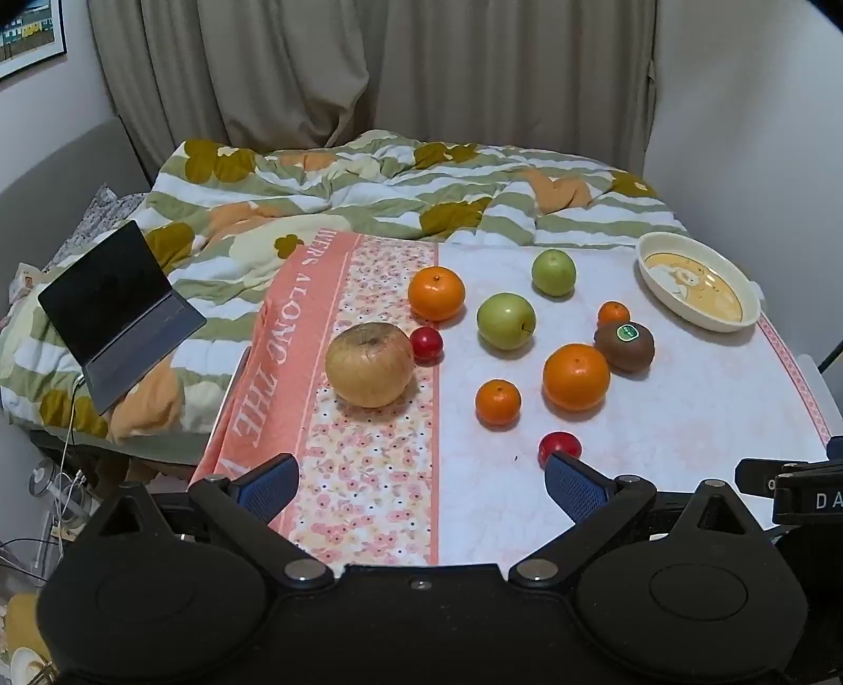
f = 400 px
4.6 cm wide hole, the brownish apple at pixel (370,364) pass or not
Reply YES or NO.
NO
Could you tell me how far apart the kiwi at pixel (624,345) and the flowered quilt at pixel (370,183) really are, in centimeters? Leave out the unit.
85.1
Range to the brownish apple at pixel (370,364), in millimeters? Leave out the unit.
295
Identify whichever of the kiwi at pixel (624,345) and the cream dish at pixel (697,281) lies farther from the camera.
cream dish
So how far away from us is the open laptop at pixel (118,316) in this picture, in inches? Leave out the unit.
27.4
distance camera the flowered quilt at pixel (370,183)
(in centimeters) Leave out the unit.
96.4
